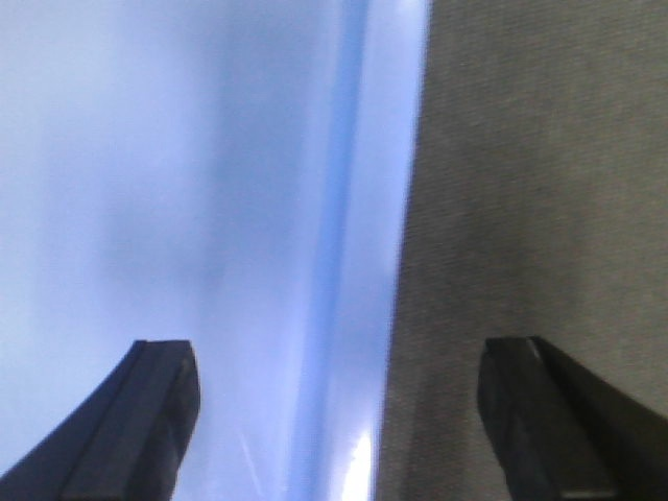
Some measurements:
(1) Which is nearer to us in this shot, the spot at 194,181 or the spot at 664,463?
Solution: the spot at 664,463
(2) Guess how far the spot at 329,213 is from the lens. No need to be exact.
Solution: 18 cm from the camera.
(3) What's the additional depth of the spot at 21,127 compared with the spot at 394,42? No need to be exact.
Solution: I'd say 5 cm.
(4) What's the distance from my viewpoint to the spot at 50,313? No need to be exact.
Solution: 18 cm or so.
(5) How far is the spot at 194,181 from the spot at 394,42? No need to be exact.
Solution: Roughly 9 cm in a straight line.
(6) In this photo, does the spot at 6,271 lie less than 42 cm from the point the shot was taken from?
Solution: yes
(7) Estimate the real-world distance between the spot at 329,213 and the spot at 21,127. No need to be exact.
Solution: I get 11 cm.
(8) how far is it the spot at 664,463 to the spot at 50,313
No need to be exact.
Solution: Just about 18 cm.
